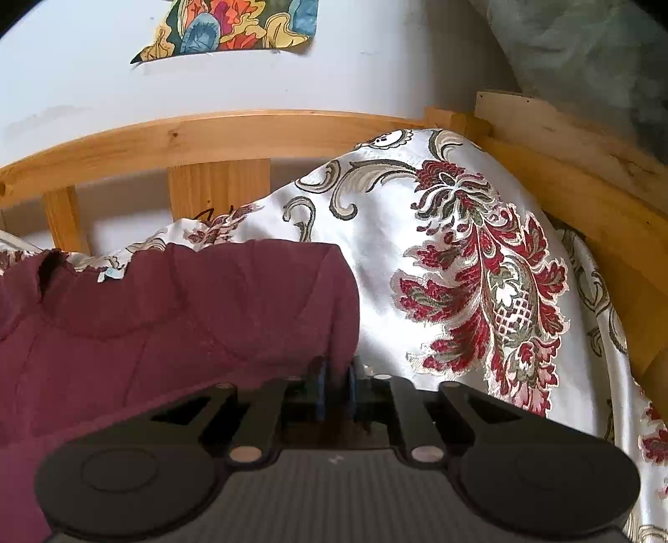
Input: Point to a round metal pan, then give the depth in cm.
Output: I can't spot any round metal pan.
